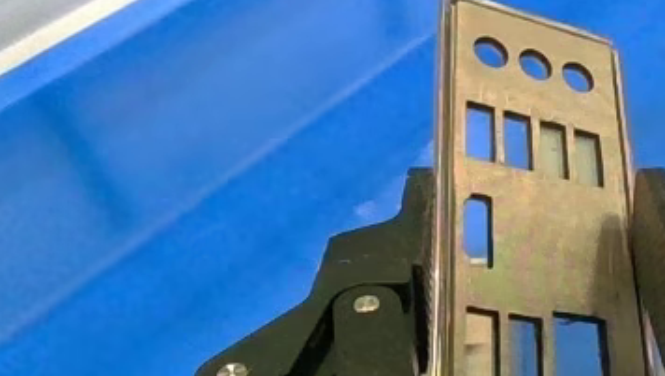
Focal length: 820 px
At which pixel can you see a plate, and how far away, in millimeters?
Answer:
(531, 262), 146 mm
